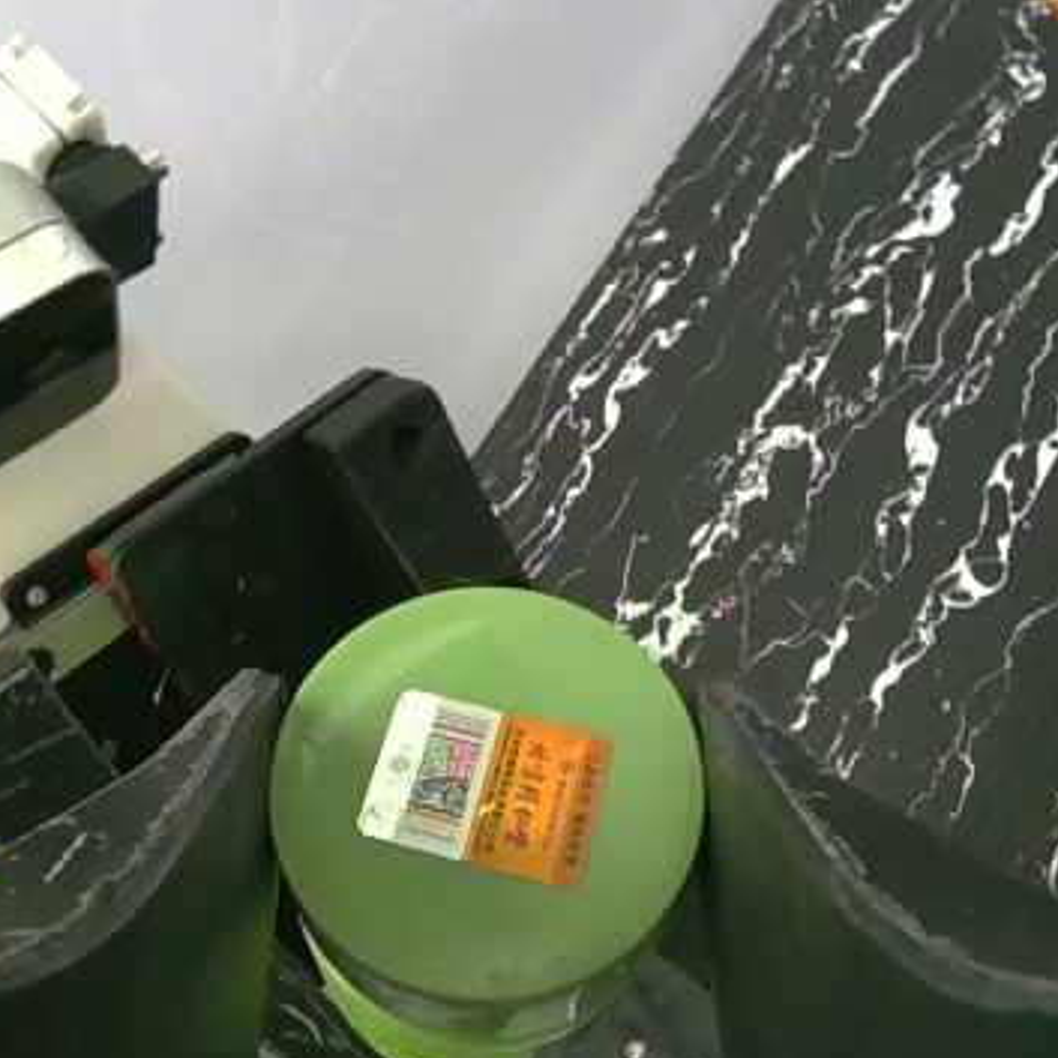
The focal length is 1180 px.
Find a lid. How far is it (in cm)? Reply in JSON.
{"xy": [451, 927], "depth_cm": 12.1}
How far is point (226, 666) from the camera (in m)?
0.19
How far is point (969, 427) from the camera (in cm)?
53.0
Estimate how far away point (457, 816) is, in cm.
12.7
